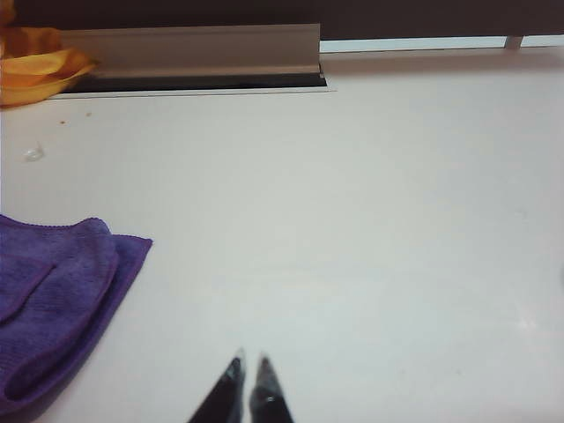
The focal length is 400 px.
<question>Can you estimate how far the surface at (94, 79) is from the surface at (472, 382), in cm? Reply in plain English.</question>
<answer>That's roughly 58.5 cm.</answer>
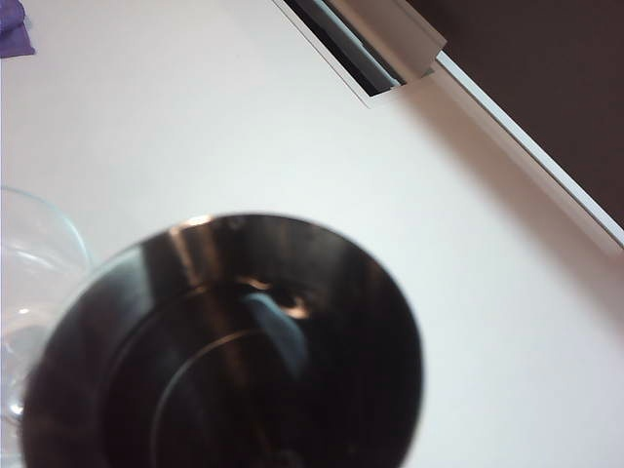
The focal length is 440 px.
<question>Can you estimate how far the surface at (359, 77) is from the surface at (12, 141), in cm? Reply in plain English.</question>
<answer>That's roughly 35.5 cm.</answer>
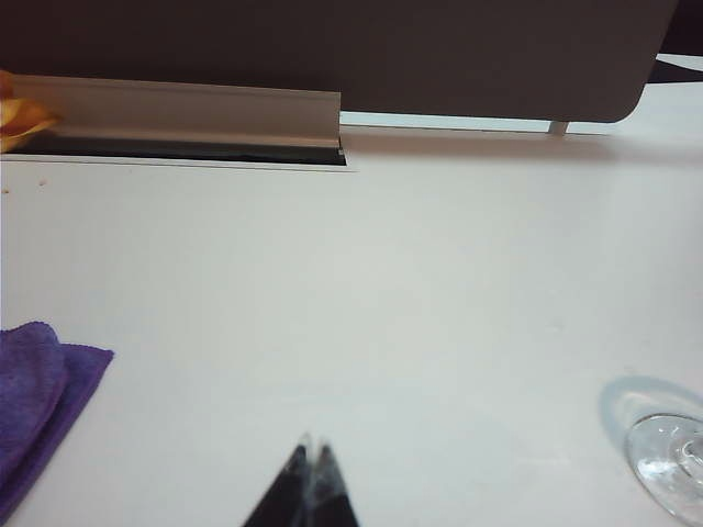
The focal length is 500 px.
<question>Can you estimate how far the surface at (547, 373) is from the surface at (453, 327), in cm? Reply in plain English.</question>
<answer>That's roughly 6.6 cm.</answer>
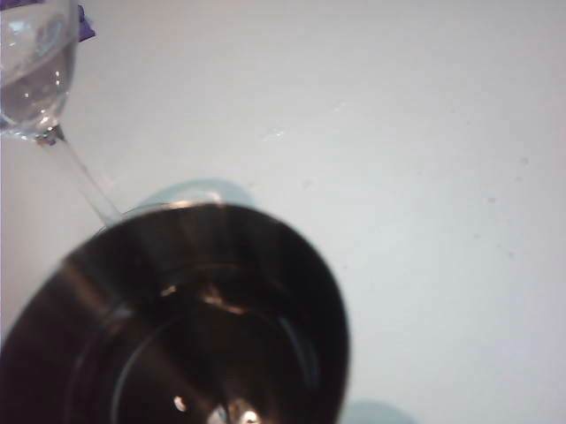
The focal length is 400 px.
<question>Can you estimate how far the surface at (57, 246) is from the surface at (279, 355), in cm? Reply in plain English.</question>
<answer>That's roughly 15.3 cm.</answer>
